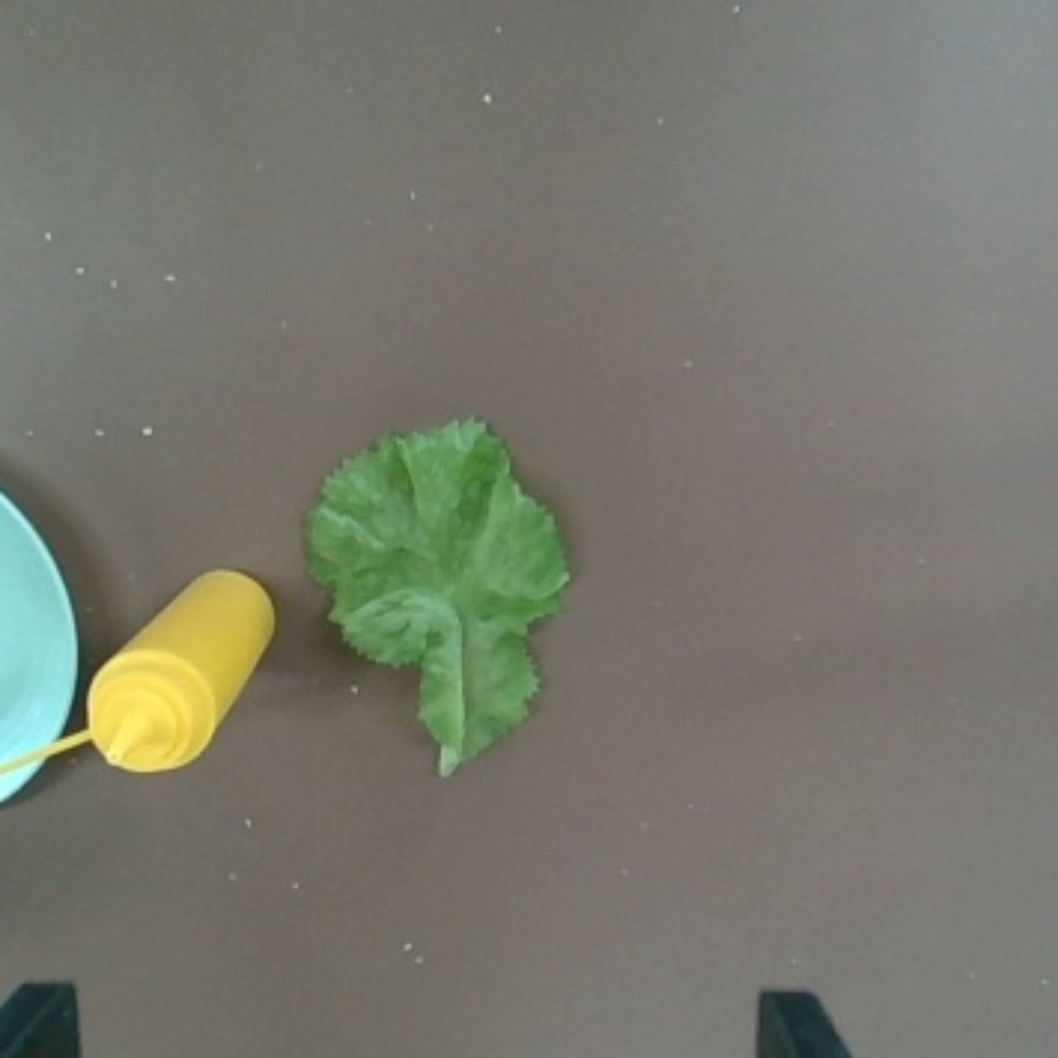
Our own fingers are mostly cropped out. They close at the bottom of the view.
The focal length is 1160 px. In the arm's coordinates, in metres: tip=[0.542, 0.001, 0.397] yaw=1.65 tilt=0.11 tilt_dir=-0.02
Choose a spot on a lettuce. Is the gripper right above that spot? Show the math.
Lettuce: at (439, 573)
Where the gripper would land: (482, 544)
Gap right in the picture ≈ -0.020 m
Gap up in the picture ≈ -0.013 m
Picture right, in the arm's axes = (cos(yaw), sin(yaw)) = (cos(1.65), sin(1.65)) = (-0.079, 0.997)
Picture up, in the arm's axes = (-sin(yaw), cos(yaw)) = (-0.997, -0.079)
Move = gap right · picture right + gap up · picture up = -0.020 · (-0.079, 0.997) + (-0.013) · (-0.997, -0.079) = (0.015, -0.019) m
New position = tip + move = (0.542, 0.001) + (0.015, -0.019) = (0.557, -0.018) m
Length of the move = √(0.015² + (-0.019)²) = 0.024 m
Lined up (within 0.02 m)? 0.024 ≥ 0.02, so no
